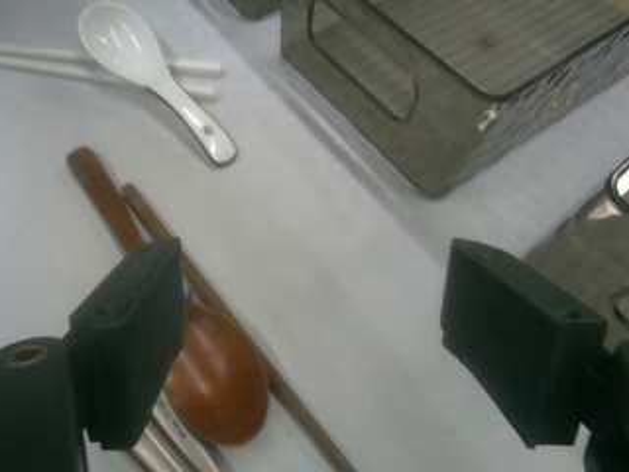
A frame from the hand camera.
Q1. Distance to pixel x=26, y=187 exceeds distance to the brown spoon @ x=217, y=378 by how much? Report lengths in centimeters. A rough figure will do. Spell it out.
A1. six centimetres

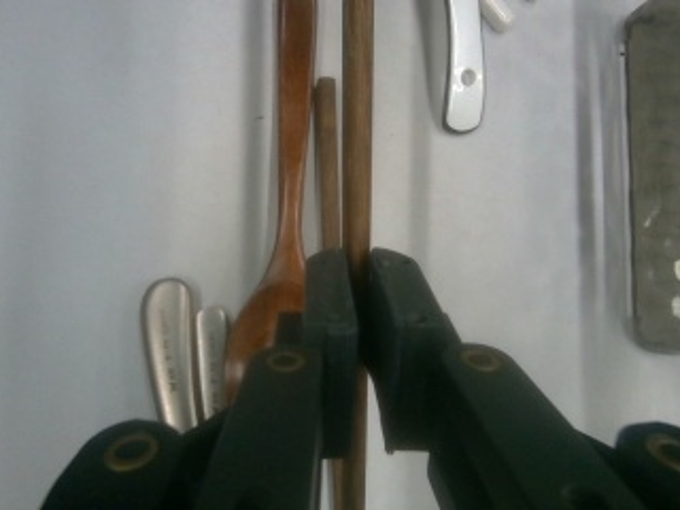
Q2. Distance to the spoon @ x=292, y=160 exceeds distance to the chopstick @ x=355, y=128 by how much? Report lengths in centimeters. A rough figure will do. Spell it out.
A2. seven centimetres

